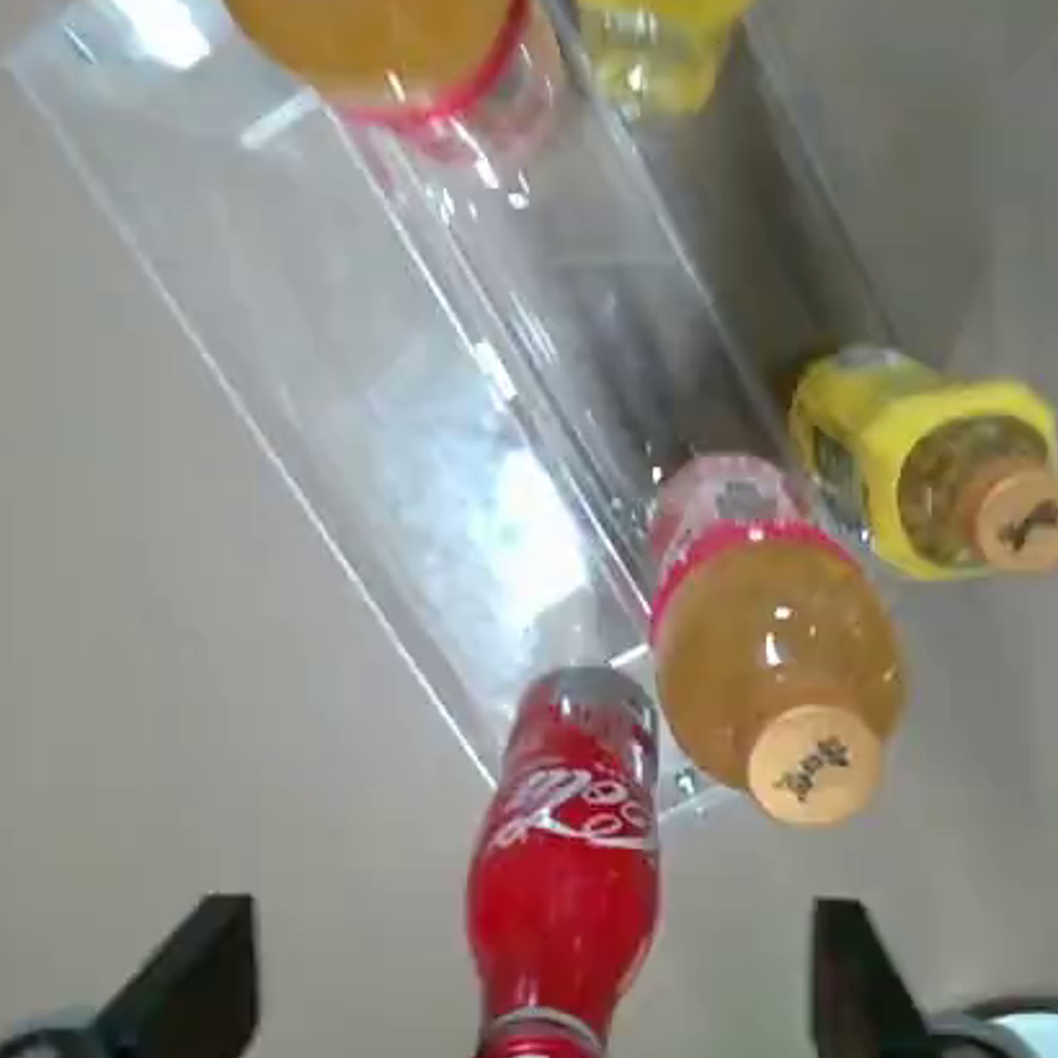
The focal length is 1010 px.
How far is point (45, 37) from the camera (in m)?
0.29
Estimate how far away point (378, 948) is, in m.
0.59
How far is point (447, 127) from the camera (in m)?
0.29
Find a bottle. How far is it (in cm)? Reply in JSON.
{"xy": [778, 659], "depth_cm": 23.8}
